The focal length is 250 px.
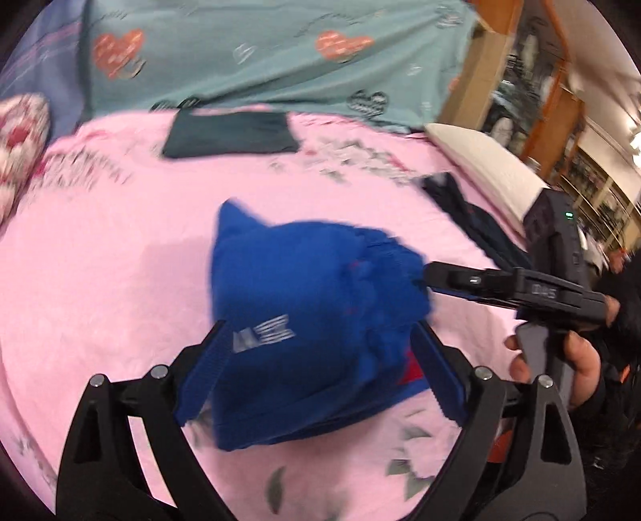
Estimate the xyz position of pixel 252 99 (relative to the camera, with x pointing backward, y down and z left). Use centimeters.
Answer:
(-52.7, -40.2, 17.4)

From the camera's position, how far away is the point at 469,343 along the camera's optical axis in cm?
24.0

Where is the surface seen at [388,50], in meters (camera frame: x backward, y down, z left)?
(-0.550, -0.639, -0.214)

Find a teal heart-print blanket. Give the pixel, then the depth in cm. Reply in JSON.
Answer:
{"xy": [281, 48], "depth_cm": 45.7}

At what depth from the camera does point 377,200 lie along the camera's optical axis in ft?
1.376

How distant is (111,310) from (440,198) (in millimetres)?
595

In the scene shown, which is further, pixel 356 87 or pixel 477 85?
pixel 477 85

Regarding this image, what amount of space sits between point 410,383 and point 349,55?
74.7cm

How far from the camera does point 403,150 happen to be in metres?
0.663

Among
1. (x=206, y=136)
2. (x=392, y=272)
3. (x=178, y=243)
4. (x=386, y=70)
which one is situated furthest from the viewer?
(x=386, y=70)

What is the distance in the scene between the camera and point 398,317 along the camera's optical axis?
165mm

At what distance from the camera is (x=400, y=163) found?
586 millimetres

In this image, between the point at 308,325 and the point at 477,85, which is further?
the point at 477,85

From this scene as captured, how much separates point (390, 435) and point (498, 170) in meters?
0.791

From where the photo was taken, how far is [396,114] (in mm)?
729

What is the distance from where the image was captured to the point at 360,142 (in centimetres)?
58.5

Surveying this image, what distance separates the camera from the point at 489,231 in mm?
448

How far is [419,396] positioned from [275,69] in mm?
697
